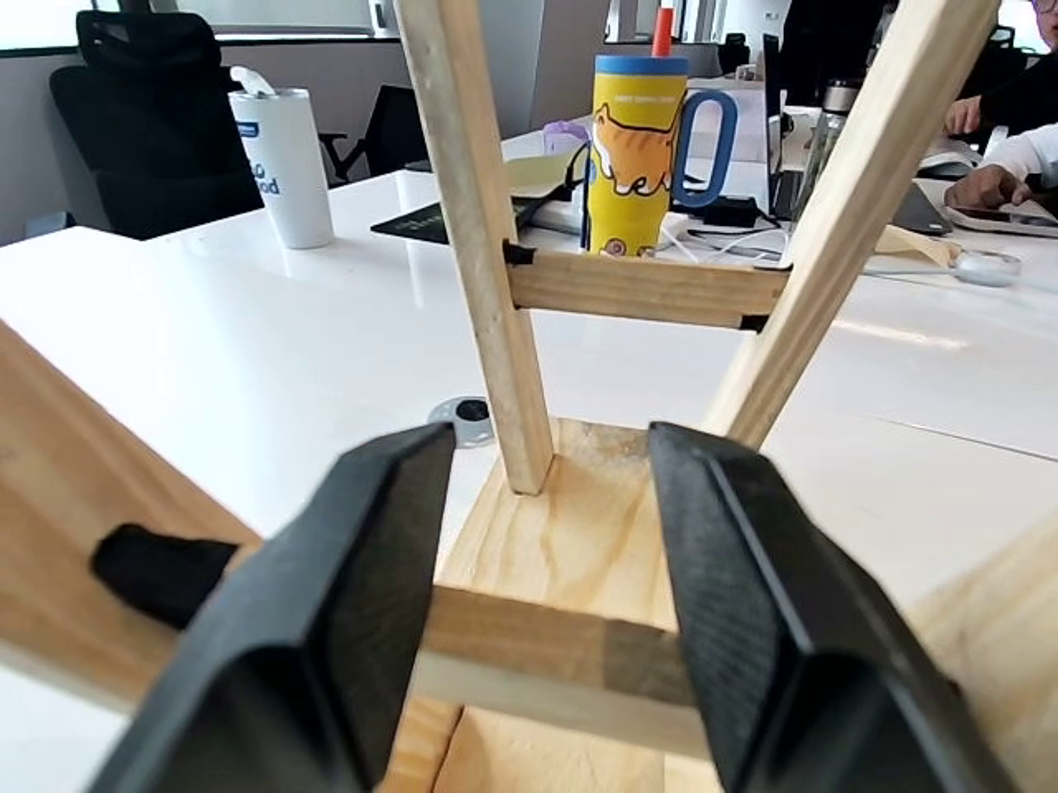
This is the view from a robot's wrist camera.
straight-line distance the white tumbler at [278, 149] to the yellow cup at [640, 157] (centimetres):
41.7
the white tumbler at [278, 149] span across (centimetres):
8.3
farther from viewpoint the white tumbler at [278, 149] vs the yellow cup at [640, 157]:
white tumbler
